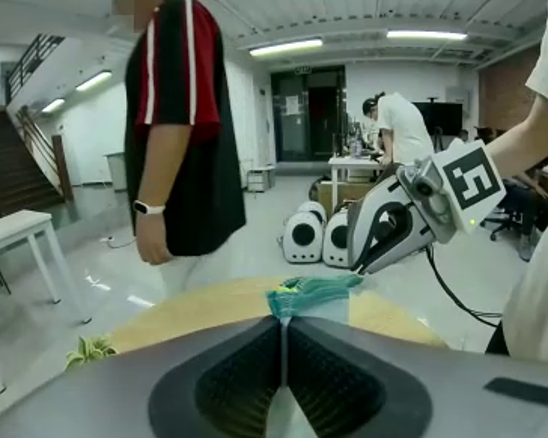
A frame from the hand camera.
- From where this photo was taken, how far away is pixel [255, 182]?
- 4364 millimetres
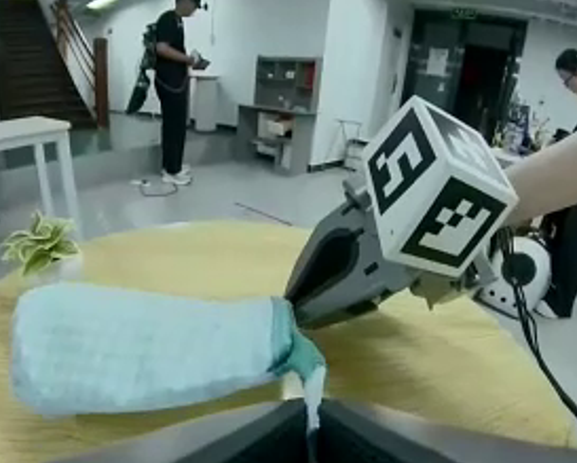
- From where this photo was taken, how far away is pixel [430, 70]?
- 5016 millimetres
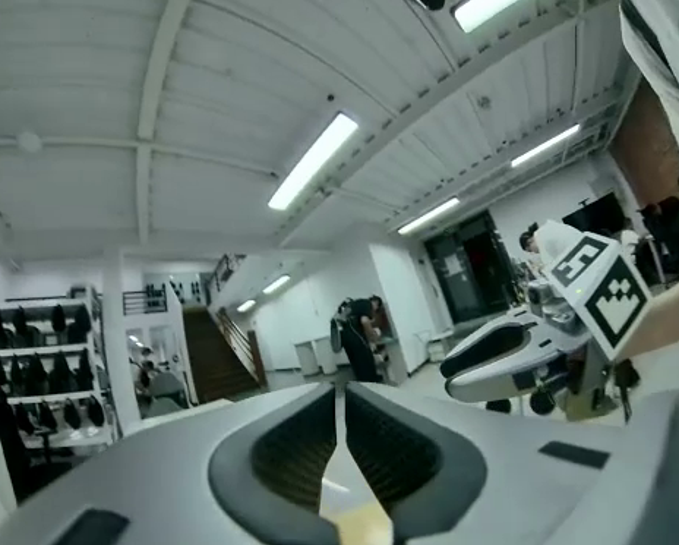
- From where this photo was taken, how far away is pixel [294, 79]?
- 1406 millimetres
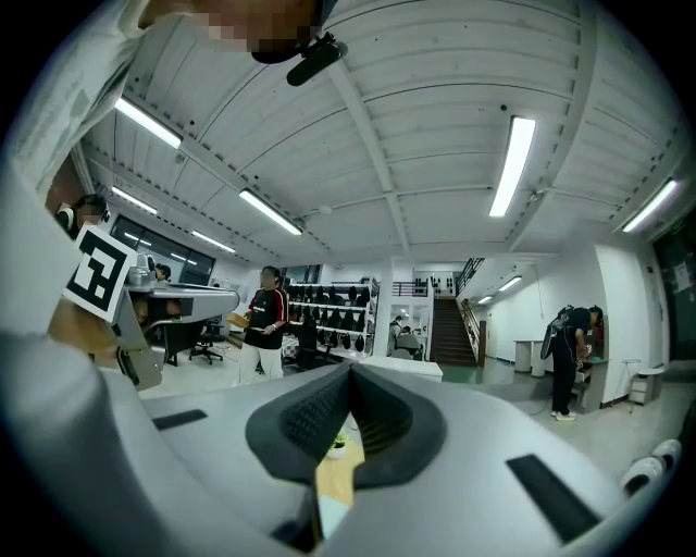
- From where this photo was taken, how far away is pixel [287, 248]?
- 4322 millimetres
